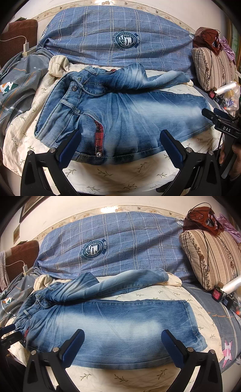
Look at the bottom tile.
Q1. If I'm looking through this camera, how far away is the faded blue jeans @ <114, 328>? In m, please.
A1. About 0.208 metres

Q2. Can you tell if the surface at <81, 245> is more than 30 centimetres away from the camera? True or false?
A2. True

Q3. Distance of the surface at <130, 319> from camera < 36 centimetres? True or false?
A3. True

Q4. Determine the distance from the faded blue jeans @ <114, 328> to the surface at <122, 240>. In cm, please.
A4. About 46.2 centimetres

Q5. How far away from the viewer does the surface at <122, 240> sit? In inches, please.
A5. About 17.1 inches

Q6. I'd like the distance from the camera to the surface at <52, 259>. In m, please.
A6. About 0.454 metres

